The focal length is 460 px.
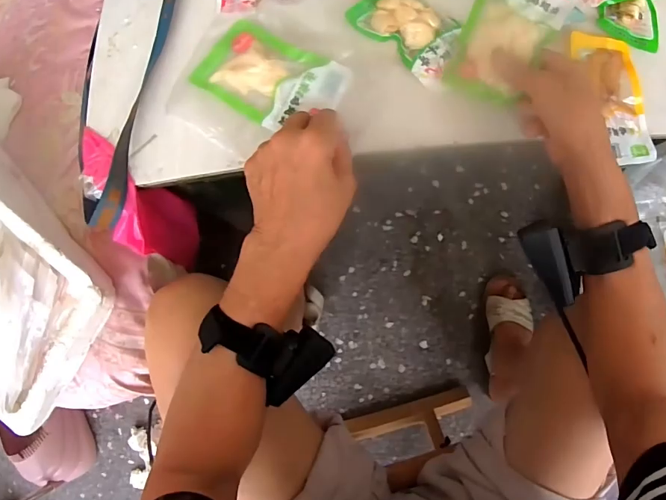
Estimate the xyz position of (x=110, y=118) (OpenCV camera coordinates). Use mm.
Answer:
(-224, -128, 404)

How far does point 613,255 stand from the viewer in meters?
0.291

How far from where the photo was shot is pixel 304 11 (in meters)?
0.399

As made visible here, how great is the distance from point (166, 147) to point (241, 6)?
0.161 metres

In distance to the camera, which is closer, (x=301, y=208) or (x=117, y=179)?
(x=301, y=208)

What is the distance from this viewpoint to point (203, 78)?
39.4 centimetres

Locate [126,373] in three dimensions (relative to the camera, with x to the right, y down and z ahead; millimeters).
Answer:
(-217, 128, 431)

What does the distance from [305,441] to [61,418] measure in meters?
0.644

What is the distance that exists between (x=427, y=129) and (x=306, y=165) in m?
0.127

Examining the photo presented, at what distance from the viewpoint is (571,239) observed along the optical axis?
1.074ft

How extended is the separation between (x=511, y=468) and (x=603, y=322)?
0.612ft

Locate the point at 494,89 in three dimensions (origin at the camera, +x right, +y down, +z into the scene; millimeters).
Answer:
(132, -133, 345)

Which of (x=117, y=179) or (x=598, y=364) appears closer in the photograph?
(x=598, y=364)

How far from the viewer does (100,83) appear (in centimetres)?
41.1

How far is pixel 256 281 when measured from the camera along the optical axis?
0.323 metres

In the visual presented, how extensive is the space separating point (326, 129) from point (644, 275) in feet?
0.869

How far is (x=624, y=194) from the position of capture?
28.5 cm

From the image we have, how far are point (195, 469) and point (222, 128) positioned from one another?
28.3 centimetres

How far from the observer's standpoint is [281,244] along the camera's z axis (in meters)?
0.319

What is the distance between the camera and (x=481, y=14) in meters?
0.343
